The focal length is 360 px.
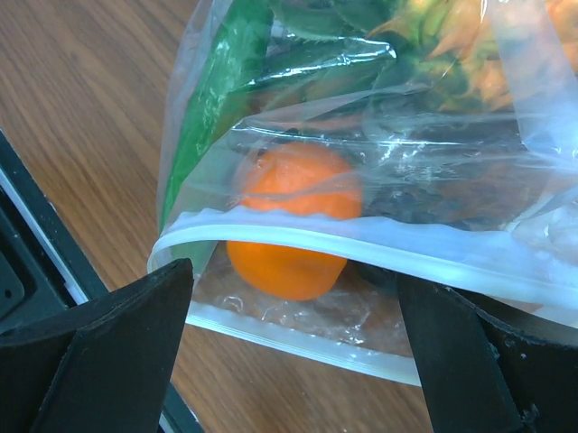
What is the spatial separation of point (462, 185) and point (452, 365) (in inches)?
4.09

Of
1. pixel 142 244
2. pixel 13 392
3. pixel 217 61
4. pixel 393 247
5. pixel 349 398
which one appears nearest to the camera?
pixel 13 392

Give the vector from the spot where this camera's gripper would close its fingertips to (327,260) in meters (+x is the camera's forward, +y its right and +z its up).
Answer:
(0.010, 0.015, 0.001)

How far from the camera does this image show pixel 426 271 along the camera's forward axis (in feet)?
0.336

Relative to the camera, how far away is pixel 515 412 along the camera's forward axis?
6.9 cm

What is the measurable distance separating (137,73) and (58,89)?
0.207 ft

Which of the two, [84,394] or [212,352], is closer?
[84,394]

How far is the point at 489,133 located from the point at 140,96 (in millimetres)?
210

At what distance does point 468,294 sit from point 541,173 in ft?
0.367

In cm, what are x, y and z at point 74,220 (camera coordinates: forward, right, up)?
(25.1, -15.8, 0.1)

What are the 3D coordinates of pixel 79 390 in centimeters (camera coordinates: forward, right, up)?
(7.2, -4.4, -3.4)

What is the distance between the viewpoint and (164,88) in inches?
8.88

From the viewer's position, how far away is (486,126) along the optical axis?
0.599 ft

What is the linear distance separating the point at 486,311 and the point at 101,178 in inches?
9.60

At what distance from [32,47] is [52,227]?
0.126 meters

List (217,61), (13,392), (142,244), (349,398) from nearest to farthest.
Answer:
(13,392) → (217,61) → (349,398) → (142,244)

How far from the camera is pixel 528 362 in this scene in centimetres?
6.4

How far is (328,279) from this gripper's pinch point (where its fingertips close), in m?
0.027

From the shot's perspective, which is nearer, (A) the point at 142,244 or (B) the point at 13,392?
(B) the point at 13,392

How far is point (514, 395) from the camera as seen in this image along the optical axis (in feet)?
0.226

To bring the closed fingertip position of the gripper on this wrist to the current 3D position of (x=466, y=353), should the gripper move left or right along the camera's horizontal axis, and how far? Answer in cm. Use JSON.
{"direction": "right", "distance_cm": 4.4}

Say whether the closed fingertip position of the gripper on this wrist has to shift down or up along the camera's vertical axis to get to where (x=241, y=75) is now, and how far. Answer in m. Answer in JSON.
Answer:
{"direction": "up", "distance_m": 0.095}

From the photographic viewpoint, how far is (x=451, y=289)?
0.103 m

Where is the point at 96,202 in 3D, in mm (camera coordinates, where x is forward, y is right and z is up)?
(245, -139, 14)

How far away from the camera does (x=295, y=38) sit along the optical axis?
18.9 centimetres

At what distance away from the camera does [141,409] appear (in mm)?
100
